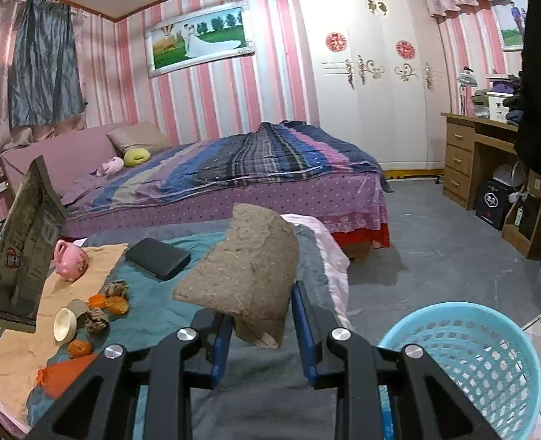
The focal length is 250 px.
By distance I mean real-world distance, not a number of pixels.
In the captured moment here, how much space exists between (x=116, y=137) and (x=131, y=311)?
2583 millimetres

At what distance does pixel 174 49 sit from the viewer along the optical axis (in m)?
2.298

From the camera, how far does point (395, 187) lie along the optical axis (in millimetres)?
2106

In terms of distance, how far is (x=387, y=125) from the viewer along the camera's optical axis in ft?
6.932

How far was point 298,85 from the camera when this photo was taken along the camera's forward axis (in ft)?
8.300

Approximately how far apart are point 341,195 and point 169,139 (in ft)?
8.357

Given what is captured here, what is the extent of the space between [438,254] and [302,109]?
7.199 ft

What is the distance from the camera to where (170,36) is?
7.260 ft

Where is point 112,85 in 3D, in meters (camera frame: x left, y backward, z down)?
(1.958, -2.283, -1.704)

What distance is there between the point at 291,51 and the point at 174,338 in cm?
303.2

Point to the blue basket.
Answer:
(501, 345)

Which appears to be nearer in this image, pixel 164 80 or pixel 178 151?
pixel 178 151

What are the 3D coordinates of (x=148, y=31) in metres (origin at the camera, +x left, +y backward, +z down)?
(1.513, -2.150, -2.412)

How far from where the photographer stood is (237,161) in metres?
1.119

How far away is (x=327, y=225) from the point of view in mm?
1022

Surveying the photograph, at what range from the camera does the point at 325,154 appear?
1.054 m

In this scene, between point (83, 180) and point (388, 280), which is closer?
point (388, 280)

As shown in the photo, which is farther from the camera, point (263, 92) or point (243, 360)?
point (263, 92)
